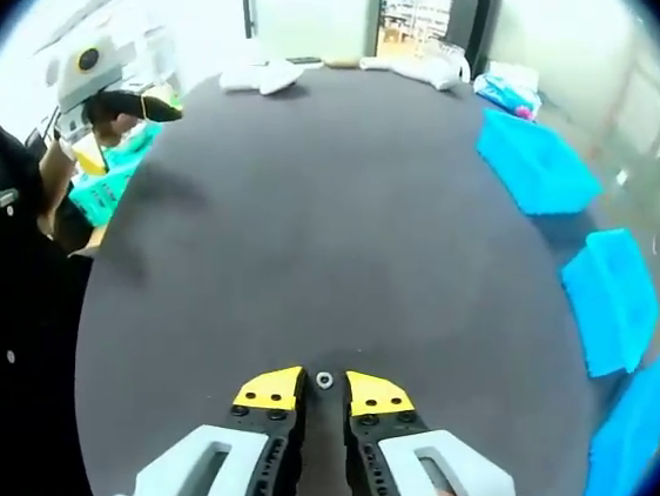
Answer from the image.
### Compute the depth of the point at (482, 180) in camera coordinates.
~21.2 cm

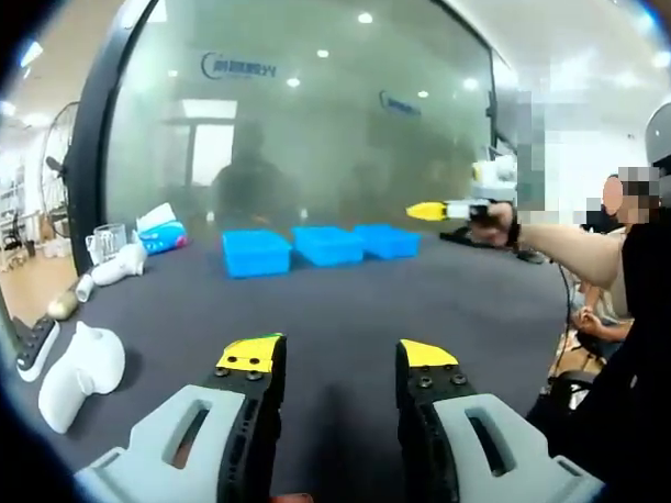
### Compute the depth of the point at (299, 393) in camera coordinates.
~16.5 cm

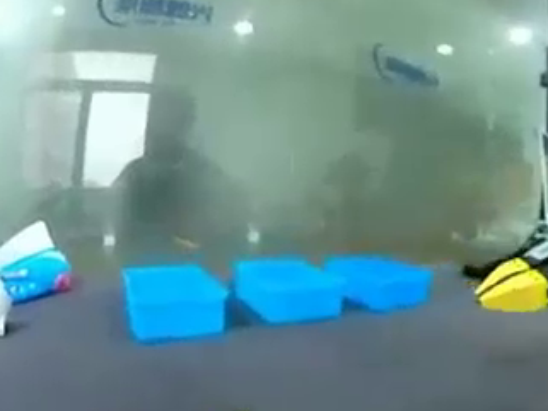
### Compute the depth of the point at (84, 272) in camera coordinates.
~61.0 cm

